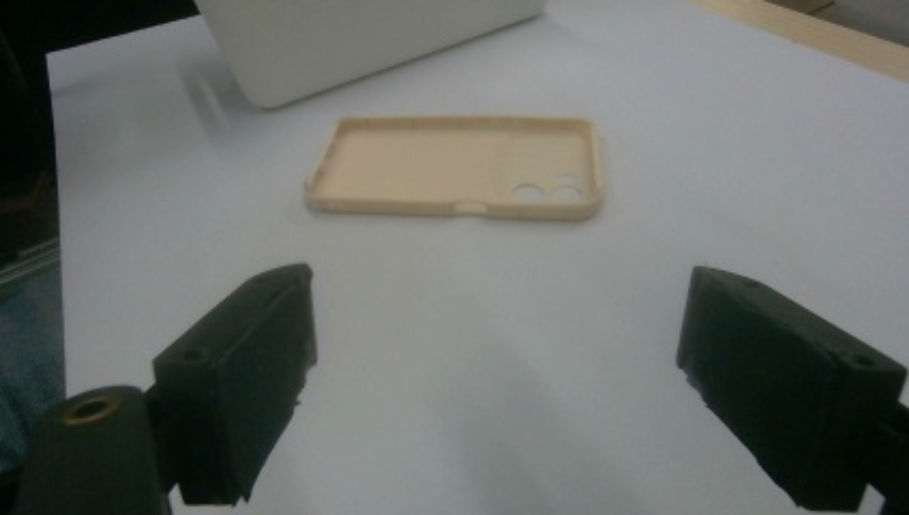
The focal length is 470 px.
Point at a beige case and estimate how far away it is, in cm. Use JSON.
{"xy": [509, 166], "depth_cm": 27.9}
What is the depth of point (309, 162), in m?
0.300
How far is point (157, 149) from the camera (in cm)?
32.3
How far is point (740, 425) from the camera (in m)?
0.082
